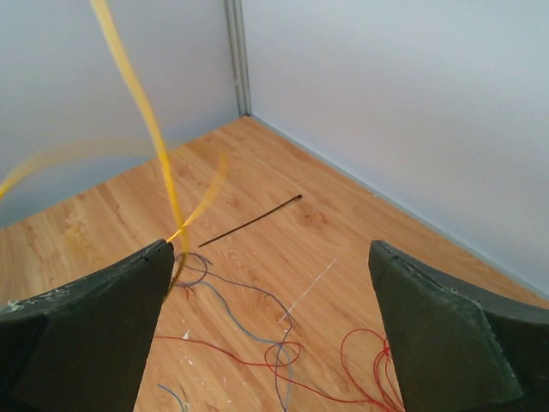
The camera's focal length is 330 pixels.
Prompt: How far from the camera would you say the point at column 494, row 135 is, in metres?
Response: 0.507 m

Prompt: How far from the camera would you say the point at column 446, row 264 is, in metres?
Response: 0.595 m

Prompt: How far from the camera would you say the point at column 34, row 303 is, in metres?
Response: 0.078 m

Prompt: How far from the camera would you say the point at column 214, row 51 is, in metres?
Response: 0.870 m

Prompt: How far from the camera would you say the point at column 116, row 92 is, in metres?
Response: 0.765 m

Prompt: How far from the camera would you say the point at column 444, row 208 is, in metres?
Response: 0.645 m

